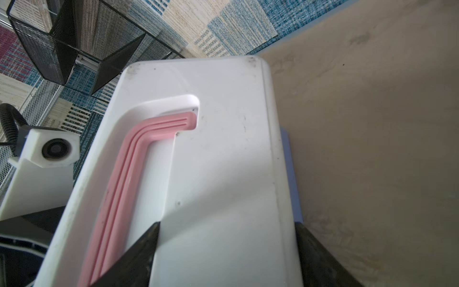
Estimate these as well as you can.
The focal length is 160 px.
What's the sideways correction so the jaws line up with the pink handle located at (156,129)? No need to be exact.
Left 2 inches.
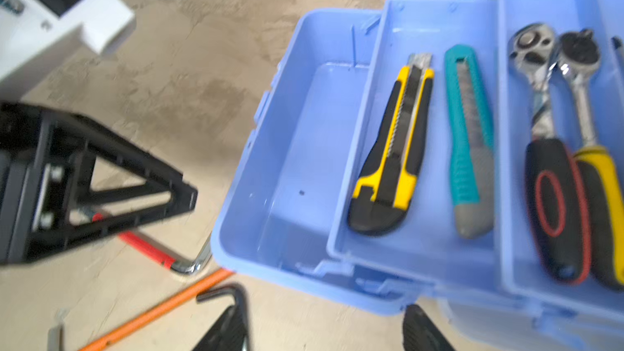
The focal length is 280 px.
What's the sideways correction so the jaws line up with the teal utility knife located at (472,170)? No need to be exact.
Right 4 inches.
